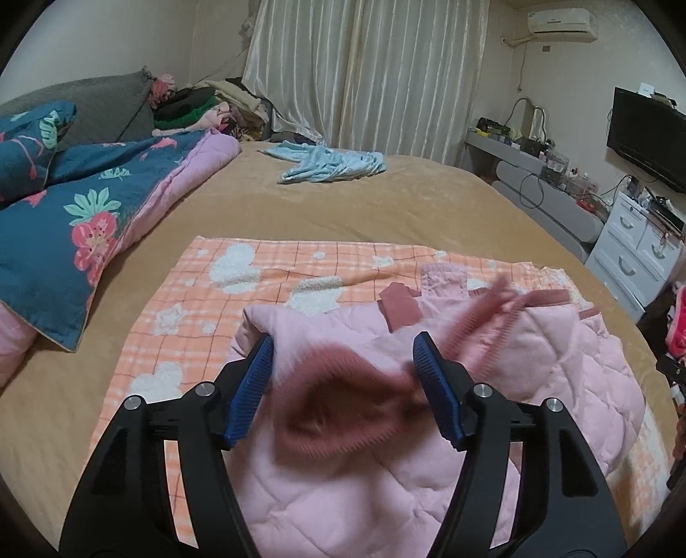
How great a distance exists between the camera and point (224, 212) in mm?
639

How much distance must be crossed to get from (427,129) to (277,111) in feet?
4.844

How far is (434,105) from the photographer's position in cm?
211.4

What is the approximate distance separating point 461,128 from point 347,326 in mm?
2760

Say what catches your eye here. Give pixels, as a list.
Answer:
- jacket (536, 365)

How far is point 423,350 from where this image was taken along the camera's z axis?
0.096 m

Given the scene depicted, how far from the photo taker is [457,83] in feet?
6.362

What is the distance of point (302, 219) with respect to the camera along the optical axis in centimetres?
63.9

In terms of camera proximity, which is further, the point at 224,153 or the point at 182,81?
the point at 182,81

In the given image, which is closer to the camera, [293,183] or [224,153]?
[293,183]

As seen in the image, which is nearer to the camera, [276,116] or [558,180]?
[558,180]

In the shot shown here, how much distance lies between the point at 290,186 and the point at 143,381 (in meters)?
0.719

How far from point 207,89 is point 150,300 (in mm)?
1805

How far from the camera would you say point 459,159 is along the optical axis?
8.119 feet

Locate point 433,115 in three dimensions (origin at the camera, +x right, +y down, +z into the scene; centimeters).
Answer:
(90.2, -156.9, 217.7)

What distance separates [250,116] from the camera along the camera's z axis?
1678 millimetres

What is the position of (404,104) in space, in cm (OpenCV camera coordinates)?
(59.1, -162.1, 211.1)

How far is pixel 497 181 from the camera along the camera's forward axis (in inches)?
75.93
